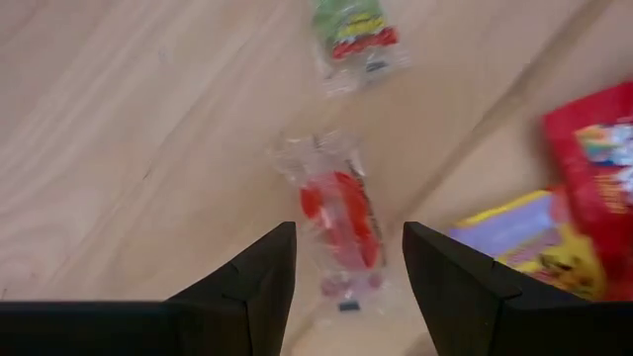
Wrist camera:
* **the red packet fingertip range:** 10.5cm
